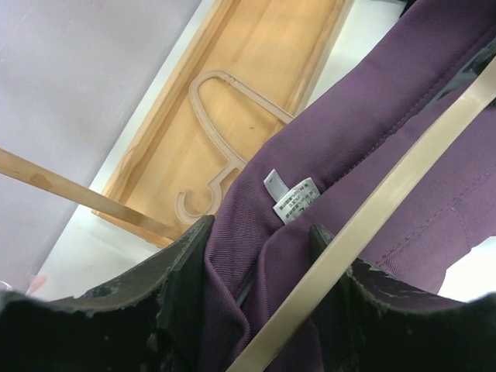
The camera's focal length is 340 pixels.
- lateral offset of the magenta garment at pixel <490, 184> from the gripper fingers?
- 9.4 cm to the right
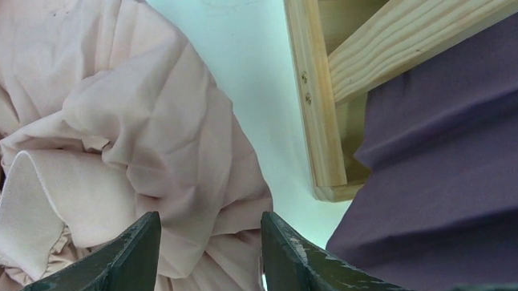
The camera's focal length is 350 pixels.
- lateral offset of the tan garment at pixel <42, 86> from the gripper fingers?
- 8.4 cm to the left
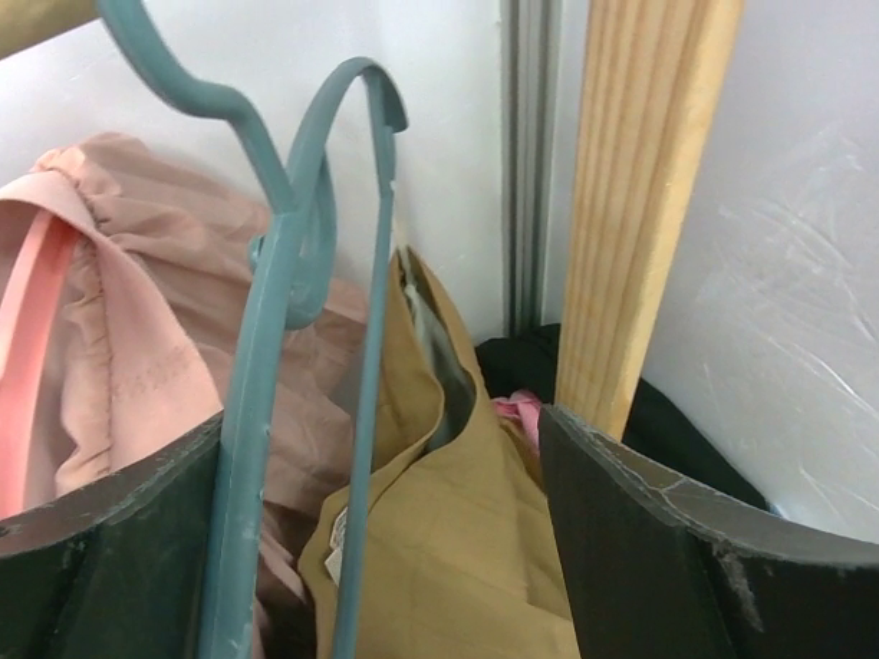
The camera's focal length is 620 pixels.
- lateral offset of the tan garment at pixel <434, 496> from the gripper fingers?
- 2.2 cm to the right
